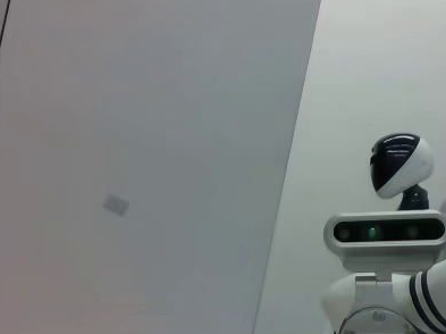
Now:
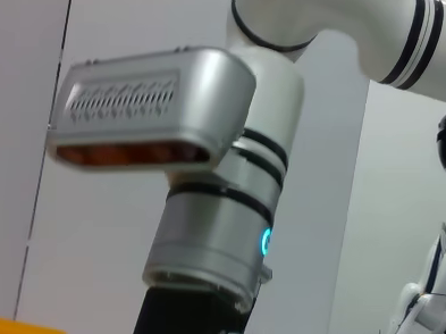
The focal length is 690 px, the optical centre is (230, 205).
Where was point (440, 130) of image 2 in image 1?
[373, 154]
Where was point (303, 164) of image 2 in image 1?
[232, 184]
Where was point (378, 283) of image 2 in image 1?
[310, 301]
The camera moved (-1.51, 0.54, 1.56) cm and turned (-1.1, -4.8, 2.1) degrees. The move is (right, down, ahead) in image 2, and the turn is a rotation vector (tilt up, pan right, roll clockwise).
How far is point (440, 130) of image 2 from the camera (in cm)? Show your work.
In image 1: (373, 154)
Lens distortion: small
Corrected for the turn = (373, 154) rotated by (1.1, 4.8, -2.1) degrees = (433, 133)
Parallax in x = 433 - 440 = -7 px, too small to triangulate
Depth ≈ 212.6 cm
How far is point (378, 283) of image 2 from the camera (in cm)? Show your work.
In image 1: (310, 301)
Lens distortion: small
Corrected for the turn = (310, 301) rotated by (1.1, 4.8, -2.1) degrees = (372, 285)
Parallax in x = 372 - 378 = -6 px, too small to triangulate
Depth ≈ 254.8 cm
